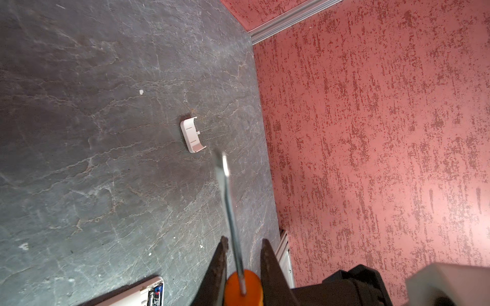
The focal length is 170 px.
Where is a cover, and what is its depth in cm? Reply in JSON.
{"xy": [193, 135], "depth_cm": 31.3}
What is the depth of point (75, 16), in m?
0.186
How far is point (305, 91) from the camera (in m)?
0.619
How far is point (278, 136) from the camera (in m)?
0.681
